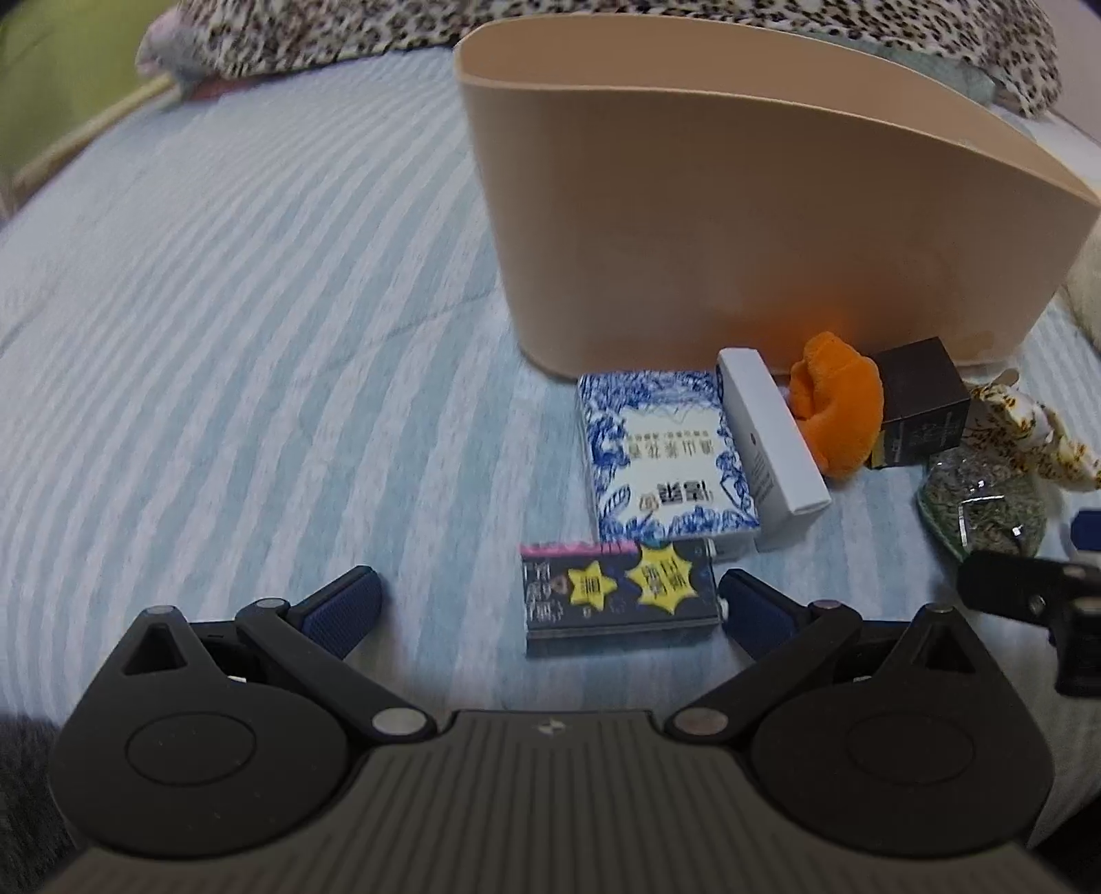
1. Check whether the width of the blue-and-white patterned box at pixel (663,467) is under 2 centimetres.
No.
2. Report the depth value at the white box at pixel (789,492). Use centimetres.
12.9
